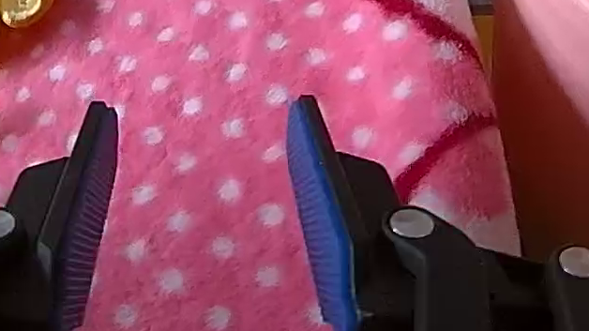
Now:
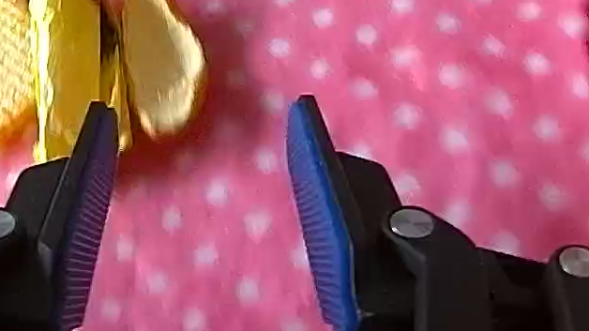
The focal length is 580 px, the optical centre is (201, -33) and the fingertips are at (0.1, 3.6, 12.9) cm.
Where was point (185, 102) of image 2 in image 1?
[37, 6]
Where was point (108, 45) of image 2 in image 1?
out of view
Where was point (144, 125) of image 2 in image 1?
[5, 21]
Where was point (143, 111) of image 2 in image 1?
[6, 12]
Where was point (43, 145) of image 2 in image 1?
out of view
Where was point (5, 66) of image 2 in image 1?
out of view
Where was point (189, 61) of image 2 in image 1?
out of view
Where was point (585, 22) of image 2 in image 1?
out of view
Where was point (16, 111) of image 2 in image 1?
out of view
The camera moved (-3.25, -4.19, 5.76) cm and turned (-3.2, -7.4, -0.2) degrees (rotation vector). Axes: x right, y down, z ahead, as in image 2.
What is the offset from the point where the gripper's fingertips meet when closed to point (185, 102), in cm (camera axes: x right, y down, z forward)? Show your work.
Match in image 1: (37, 6)
Lens distortion: small
With the camera's turn undone = (37, 6) rotated by (3.2, 7.4, 0.2) degrees = (116, -28)
Disparity in y = -28 − 102 = -130 px
Pixels from centre = -28 − (-33) = 5 px
Depth = (focal length × move down − pixels from centre × move ahead) / disparity = (580 × (-4.19) − 5 × 5.76) / (-130) = (-2430.2 − 28.8) / (-130) = -2459 / (-130) = 18.9 cm
Right of the camera = (x − centre x) × depth / focal length = (185 − 201) × 18.9 / 580 = -0.5 cm
Down from the camera = (y − centre y) × depth / focal length = (102 − (-33)) × 18.9 / 580 = 4.4 cm
Offset = (right, down, depth) − fingertips = (-0.5, 4.4, 18.9) − (0.1, 3.6, 12.9) = (-0.6, 0.8, 6.0) cm
Would closing now pinch that exact spot? no
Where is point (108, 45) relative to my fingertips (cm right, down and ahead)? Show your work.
Match in image 1: out of view, so can't triangulate
Depth by eye ≈ 21.5 cm
Right of the camera = (x − centre x) × depth / focal length = (108 − 201) × 21.5 / 580 = -3.4 cm
Down from the camera = (y − centre y) × depth / focal length = (45 − (-33)) × 21.5 / 580 = 2.9 cm
Offset = (right, down, depth) − fingertips = (-3.4, 2.9, 21.5) − (0.1, 3.6, 12.9) = (-3.5, -0.7, 8.6) cm
Would closing now pinch that exact spot? no
